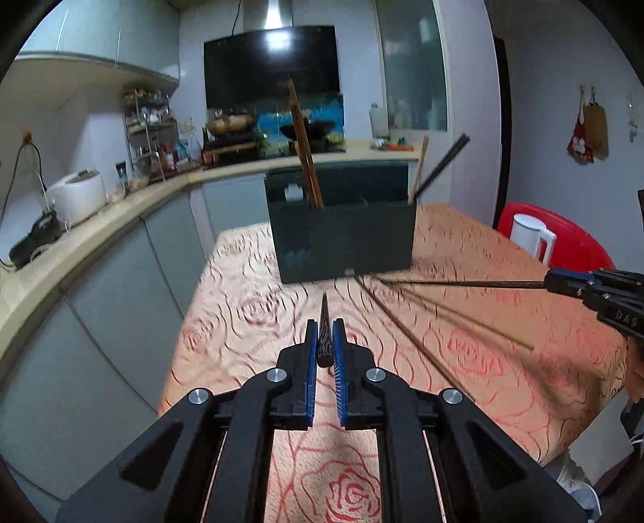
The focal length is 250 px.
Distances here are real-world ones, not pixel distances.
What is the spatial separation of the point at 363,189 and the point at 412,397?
0.326 meters

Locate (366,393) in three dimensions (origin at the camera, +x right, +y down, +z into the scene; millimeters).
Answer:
(15, 42, 74)

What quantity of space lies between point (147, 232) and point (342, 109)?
1.402 meters

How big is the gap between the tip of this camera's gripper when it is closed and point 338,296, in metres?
0.212

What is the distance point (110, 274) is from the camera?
497 millimetres

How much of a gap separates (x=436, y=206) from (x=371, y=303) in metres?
0.477

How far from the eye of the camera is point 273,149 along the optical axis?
4.839 feet

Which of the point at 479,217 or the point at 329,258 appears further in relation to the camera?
the point at 479,217

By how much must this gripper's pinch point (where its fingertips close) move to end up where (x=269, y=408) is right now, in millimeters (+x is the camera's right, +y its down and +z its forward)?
(-16, 9, -64)

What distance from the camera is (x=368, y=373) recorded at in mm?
79

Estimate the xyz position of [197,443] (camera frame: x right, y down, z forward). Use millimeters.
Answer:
(-34, 49, 49)

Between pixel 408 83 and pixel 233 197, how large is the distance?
114.1 centimetres

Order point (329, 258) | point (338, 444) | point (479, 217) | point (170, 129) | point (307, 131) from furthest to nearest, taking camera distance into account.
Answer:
point (170, 129)
point (307, 131)
point (479, 217)
point (329, 258)
point (338, 444)

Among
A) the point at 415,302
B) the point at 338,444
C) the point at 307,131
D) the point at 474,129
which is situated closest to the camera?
the point at 338,444

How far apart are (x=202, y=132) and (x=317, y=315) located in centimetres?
162.9

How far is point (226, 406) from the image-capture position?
0.228 ft

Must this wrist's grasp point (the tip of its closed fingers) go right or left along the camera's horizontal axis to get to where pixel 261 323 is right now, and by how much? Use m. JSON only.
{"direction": "left", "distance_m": 0.076}

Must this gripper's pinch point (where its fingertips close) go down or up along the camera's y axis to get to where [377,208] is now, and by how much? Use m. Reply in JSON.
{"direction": "up", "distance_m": 0.113}

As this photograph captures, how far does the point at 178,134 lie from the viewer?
133.6 centimetres

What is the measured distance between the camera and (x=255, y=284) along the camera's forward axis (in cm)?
38.3

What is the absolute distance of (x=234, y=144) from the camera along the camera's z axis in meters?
1.117

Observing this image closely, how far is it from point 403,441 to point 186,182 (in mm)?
1243

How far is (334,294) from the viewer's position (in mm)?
348

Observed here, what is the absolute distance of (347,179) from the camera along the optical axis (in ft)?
1.120

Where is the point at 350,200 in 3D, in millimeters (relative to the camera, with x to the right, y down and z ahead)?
(44, -98, 358)

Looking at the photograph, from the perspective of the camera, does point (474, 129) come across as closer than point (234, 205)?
Yes

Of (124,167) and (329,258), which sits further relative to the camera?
(124,167)
